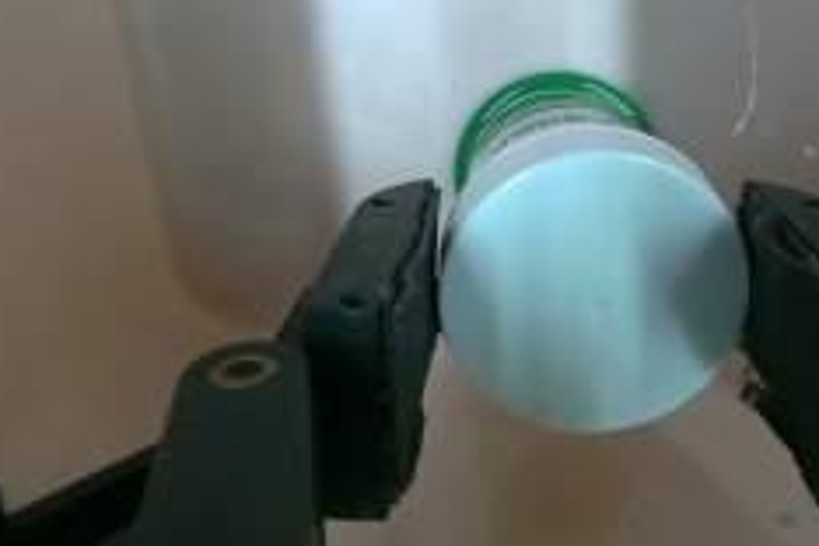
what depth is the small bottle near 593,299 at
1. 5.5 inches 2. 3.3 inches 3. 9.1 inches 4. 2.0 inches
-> 2
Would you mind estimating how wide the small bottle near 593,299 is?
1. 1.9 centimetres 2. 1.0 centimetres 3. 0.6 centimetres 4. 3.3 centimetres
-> 4
